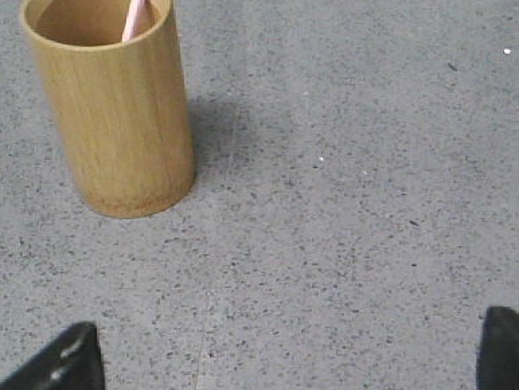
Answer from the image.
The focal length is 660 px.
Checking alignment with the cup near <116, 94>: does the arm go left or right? Left.
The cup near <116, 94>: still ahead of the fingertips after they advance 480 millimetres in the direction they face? No
